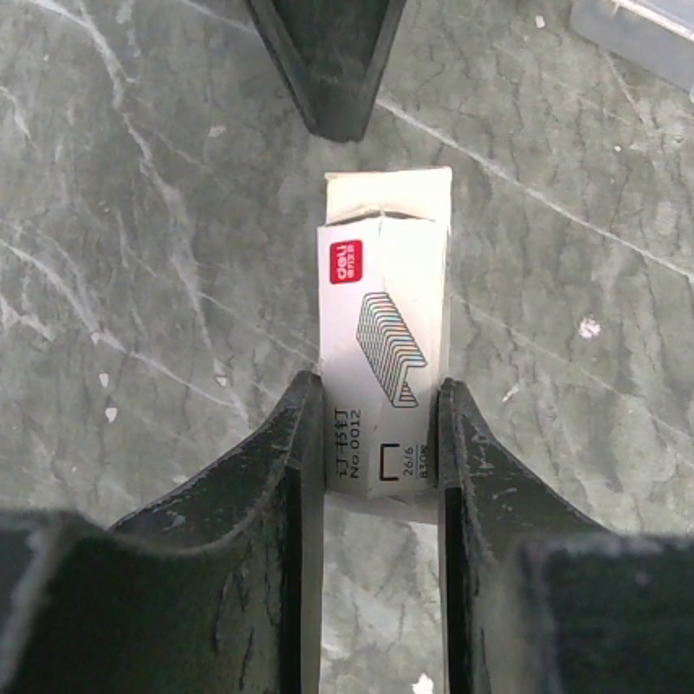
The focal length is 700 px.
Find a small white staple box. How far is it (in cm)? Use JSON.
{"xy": [386, 231], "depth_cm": 13.7}
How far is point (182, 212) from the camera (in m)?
0.22
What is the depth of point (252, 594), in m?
0.07
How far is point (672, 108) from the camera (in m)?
0.21
